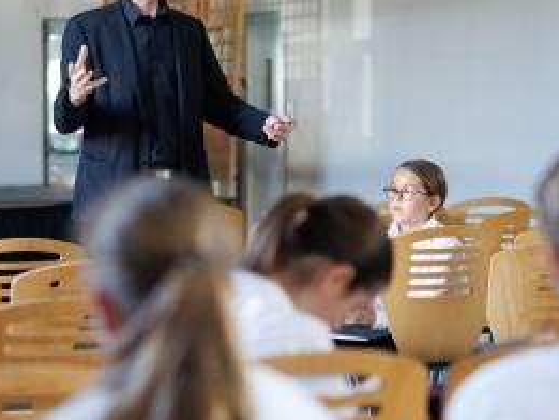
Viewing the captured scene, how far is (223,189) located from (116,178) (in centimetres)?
812

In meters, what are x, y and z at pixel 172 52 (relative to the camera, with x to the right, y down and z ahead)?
(-0.35, -0.51, 5.14)

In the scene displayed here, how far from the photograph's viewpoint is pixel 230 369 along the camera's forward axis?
1.63m

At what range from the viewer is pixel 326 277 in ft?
8.62

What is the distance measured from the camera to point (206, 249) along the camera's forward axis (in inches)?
67.3

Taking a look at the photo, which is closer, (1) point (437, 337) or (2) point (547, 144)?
(1) point (437, 337)

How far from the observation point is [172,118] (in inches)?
203

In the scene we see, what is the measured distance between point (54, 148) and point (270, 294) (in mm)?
10494

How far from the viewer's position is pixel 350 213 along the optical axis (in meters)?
2.63

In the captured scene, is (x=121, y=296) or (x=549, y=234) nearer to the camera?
(x=121, y=296)

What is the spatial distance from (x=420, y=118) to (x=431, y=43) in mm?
525

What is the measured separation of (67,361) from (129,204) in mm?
1327

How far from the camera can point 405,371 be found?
2.37 m

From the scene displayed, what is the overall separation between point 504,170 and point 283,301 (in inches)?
302

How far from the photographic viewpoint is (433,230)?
5.08 meters

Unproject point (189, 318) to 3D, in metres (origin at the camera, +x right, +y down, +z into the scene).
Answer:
(-0.09, 0.11, 1.62)

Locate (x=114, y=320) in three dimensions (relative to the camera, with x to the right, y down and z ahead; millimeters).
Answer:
(-189, 126, 1806)

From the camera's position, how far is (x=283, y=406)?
1771mm

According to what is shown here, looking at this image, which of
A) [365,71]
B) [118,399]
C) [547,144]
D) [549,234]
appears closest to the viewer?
[118,399]

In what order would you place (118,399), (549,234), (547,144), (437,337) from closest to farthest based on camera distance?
(118,399)
(549,234)
(437,337)
(547,144)

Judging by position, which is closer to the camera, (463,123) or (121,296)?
(121,296)

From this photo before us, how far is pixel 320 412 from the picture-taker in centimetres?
183

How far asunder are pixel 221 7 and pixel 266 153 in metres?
1.33
